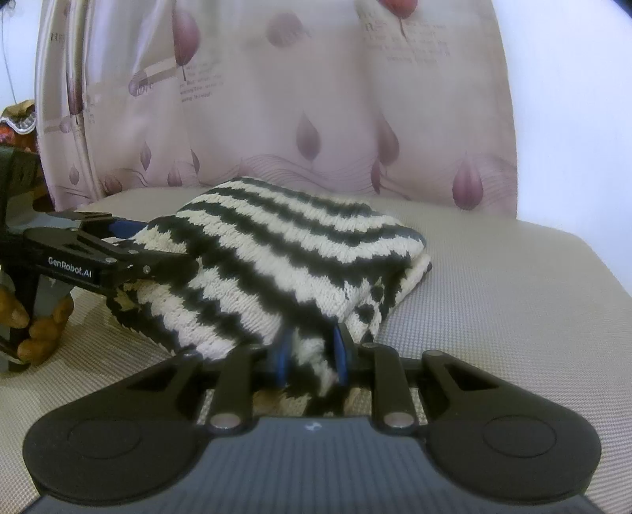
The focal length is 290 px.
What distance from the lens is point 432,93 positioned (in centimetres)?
37.7

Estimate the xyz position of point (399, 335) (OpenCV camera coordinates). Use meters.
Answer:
(0.062, 0.052, 0.203)

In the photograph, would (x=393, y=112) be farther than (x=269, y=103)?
No

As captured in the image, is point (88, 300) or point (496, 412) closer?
point (496, 412)

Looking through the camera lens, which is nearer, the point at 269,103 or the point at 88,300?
the point at 88,300

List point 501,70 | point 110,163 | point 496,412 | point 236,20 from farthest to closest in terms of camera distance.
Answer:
1. point 110,163
2. point 236,20
3. point 501,70
4. point 496,412

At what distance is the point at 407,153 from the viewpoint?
441mm

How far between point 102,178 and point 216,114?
0.531m

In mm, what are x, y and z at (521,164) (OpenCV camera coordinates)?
(360, -173, 391)

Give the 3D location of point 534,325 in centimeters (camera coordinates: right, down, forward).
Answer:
(19.0, 5.2, 19.6)

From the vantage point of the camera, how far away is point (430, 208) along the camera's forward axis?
455 mm

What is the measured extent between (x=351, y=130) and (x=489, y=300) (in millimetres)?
384

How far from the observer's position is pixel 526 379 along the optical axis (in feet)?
0.496

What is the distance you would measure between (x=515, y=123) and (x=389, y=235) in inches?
15.12

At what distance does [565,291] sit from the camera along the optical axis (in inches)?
9.16

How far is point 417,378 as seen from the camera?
0.081m

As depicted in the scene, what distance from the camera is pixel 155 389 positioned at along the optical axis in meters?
0.065

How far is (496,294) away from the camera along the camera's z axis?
9.47 inches

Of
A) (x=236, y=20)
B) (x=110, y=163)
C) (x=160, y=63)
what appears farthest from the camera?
(x=110, y=163)

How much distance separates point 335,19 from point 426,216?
385mm

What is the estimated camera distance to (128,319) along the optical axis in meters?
0.182

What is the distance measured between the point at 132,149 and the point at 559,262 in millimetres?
1020

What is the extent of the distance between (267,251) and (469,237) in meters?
0.296
